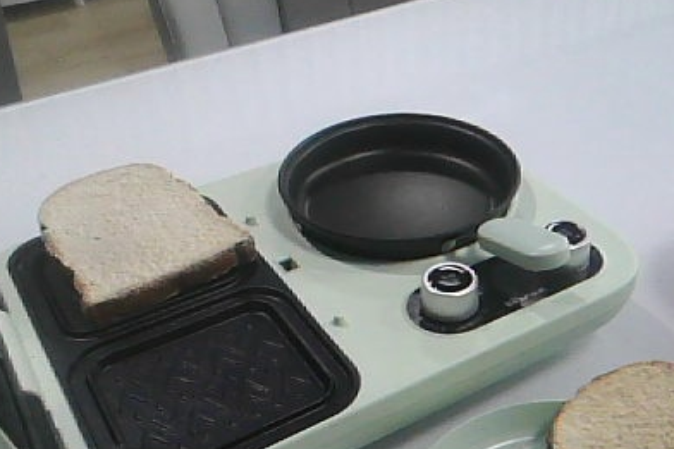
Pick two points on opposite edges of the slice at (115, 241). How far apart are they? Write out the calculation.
True size ≈ 9.9 cm
Edge pixels: (64, 265), (206, 201)
Size in pixels = √((206 - 64)² + (265 - 201)²) = 156 px
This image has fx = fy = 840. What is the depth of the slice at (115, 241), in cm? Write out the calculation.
Depth = focal length · true size / size in pixels = 840 · 9.9 / 156 = 53.3 cm
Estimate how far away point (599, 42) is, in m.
0.93
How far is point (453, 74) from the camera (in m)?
0.87
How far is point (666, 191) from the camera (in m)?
0.69
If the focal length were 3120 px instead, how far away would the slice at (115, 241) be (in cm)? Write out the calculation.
Depth = focal length · true size / size in pixels = 3120 · 9.9 / 156 = 198.0 cm
